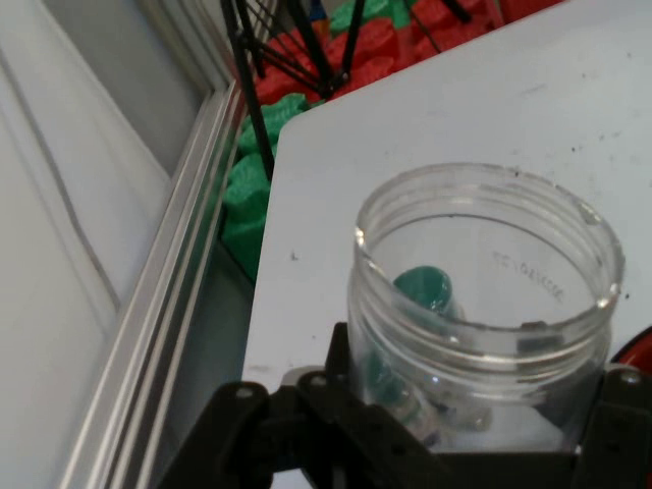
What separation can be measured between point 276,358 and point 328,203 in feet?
0.633

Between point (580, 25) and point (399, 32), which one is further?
point (399, 32)

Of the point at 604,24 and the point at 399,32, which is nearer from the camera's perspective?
the point at 604,24

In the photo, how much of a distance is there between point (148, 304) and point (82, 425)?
14.7cm

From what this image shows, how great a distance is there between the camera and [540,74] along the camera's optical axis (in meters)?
0.627

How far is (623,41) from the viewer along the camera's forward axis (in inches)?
23.82

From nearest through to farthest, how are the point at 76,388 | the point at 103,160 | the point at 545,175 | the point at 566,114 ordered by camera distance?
1. the point at 545,175
2. the point at 566,114
3. the point at 76,388
4. the point at 103,160

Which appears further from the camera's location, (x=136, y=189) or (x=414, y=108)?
(x=136, y=189)

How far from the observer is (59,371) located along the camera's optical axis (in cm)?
61.2

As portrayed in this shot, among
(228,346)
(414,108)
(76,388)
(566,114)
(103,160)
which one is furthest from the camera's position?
(228,346)

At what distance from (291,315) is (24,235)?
11.98 inches

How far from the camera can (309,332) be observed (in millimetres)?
501

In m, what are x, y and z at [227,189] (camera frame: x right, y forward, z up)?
(-0.140, 0.875, 0.079)

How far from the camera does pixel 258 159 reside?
89.6cm

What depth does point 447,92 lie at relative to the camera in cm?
68.6

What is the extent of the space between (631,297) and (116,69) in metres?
0.747

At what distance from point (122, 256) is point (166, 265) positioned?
0.271 feet

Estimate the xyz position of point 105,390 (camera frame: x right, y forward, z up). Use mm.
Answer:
(-210, 591, -138)

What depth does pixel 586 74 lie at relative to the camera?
59.2 cm

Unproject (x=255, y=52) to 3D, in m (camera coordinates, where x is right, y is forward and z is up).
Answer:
(-0.092, 0.806, 0.252)

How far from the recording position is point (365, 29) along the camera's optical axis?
1072mm

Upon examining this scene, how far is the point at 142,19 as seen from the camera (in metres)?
0.999

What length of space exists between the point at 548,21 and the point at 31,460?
0.693 meters
